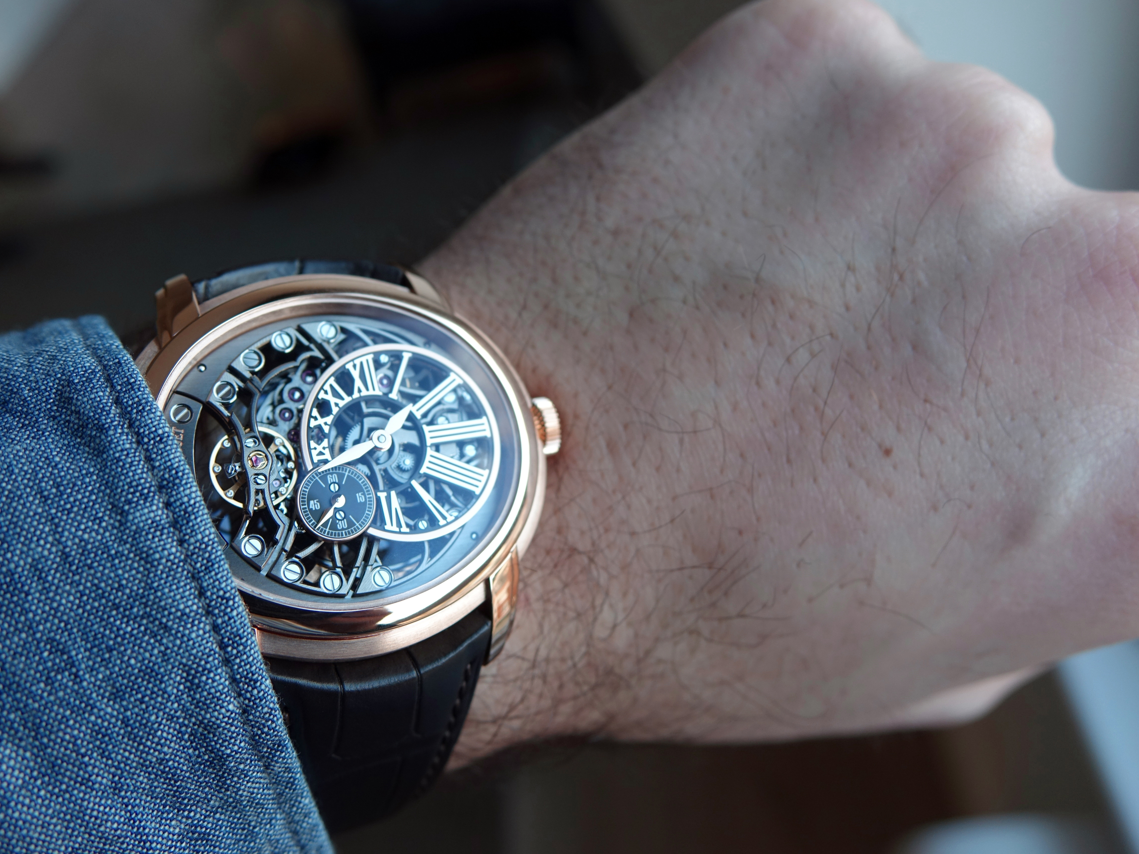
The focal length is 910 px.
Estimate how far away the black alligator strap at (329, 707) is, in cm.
11.8
